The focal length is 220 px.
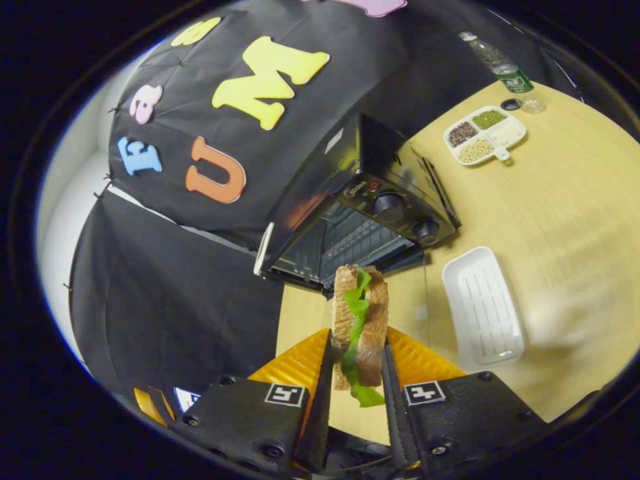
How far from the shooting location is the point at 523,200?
0.180 meters

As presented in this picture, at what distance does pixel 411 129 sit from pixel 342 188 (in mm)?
495

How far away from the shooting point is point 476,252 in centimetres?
19.4

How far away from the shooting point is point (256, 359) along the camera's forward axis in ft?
3.301

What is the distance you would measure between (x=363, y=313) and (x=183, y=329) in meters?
1.251

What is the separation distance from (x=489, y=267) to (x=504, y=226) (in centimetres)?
7.8

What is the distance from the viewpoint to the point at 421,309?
0.279 m

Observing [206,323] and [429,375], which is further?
[206,323]

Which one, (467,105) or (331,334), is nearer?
(331,334)

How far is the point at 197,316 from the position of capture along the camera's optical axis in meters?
0.995

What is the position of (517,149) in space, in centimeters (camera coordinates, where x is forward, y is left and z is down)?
(19.4, -30.2, -17.2)

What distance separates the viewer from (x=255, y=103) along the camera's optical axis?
1.668 ft

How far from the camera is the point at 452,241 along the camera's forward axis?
27.7 cm

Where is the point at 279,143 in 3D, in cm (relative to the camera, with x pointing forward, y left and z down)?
(63.3, 14.6, -35.8)

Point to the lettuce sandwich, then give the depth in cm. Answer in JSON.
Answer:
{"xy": [359, 327], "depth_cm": 10.8}

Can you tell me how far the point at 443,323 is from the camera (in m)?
0.234

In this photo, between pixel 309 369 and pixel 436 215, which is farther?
pixel 436 215

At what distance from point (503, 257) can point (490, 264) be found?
0.121ft

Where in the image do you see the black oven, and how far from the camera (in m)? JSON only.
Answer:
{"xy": [357, 207], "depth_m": 0.241}
